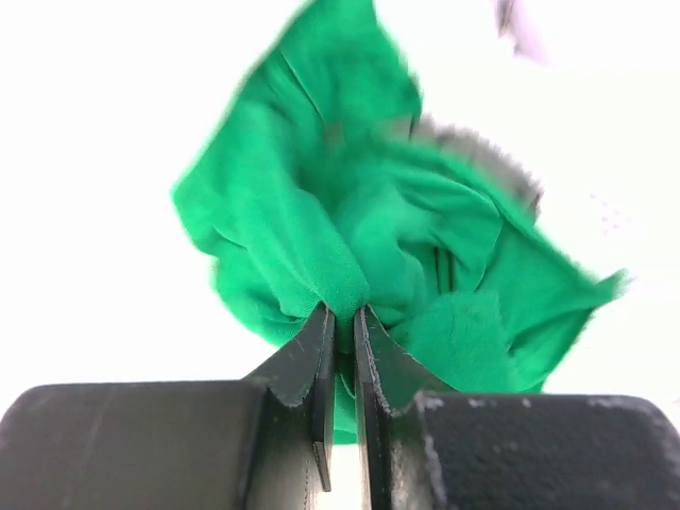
Input: Find the real distance, not the image one, between the surface at 79,166 and the surface at 575,198. Measure in cm. Answer in a sentence.
Output: My estimate is 44.4 cm.
Input: Check: the surface at 136,299 nearer than 50 cm to camera? Return a boolean.
Output: true
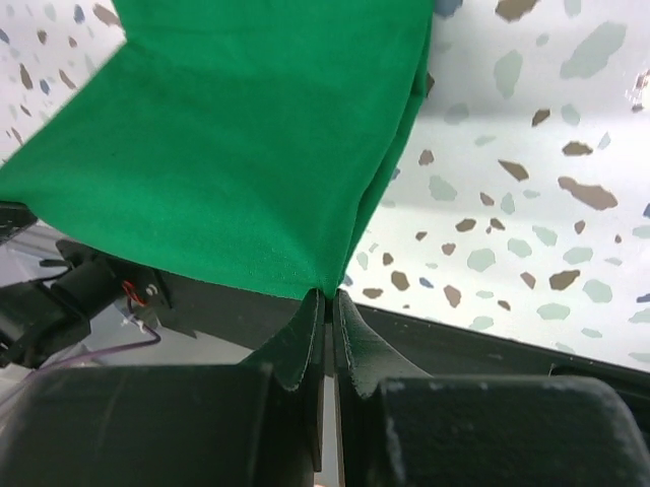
Input: Find the real distance, not the image one, between the surface at 21,292 and the surface at 77,48. Measure in cm. Answer in a sentence.
Output: My estimate is 26.3 cm.
Input: Check: the surface at 285,416 nearer than 3 cm to camera? Return a boolean.
Output: false
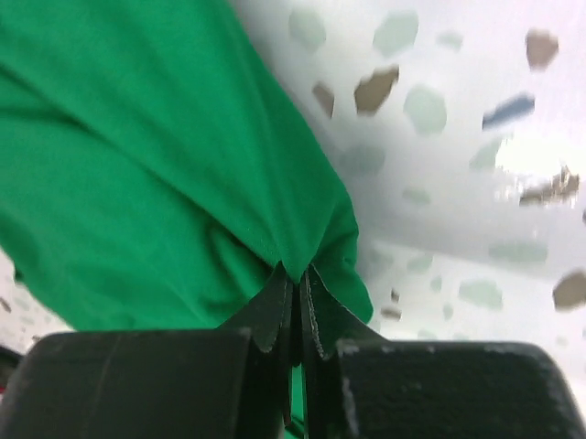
Input: Find the real distance, not the image one, between the surface at 233,79 and the surface at 201,70. Measure in cm. Answer in a sentence.
Output: My estimate is 1.5 cm.
Input: Check: the surface at 330,312 nearer than 19 cm to camera? Return a boolean.
Output: true
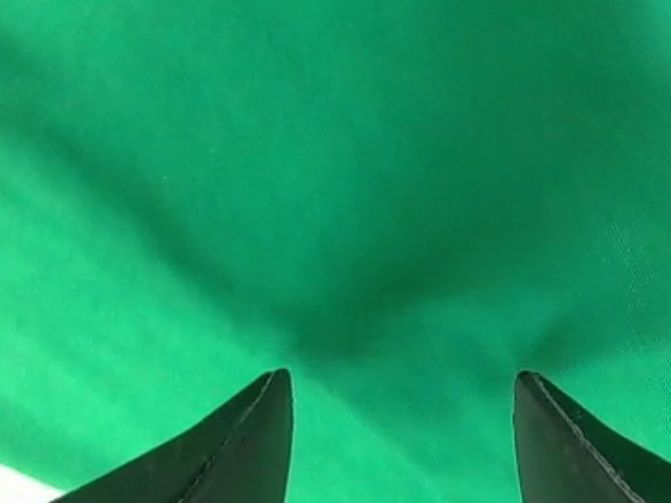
Input: Find the real distance, not the image one, between the surface at 340,466 and the surface at 179,317. Measure in cm. Answer in a sentence.
Output: My estimate is 6.3 cm.
Input: Check: the surface at 289,49 nearer than 5 cm to camera? Return a boolean.
Output: false
